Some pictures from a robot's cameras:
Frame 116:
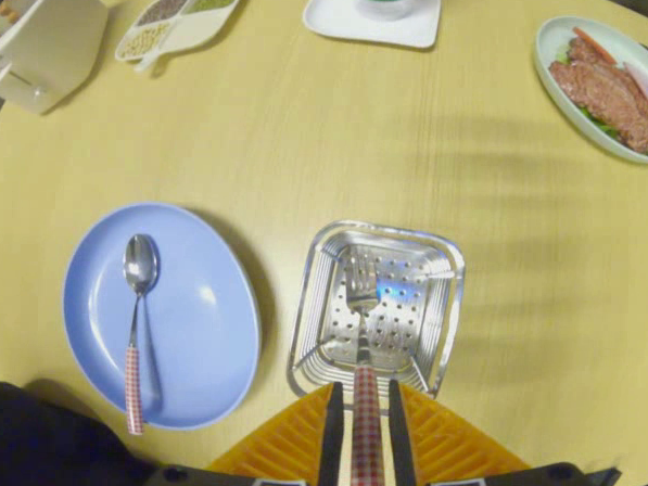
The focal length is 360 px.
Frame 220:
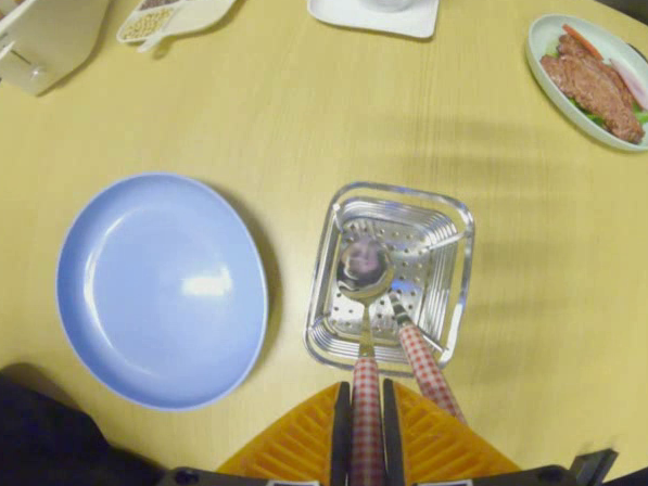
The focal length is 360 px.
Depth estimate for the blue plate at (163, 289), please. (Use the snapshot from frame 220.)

approx. 276 mm

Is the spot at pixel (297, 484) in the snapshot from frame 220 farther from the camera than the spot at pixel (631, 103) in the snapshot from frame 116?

no

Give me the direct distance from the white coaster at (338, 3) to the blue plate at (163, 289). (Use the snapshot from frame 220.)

approx. 375 mm

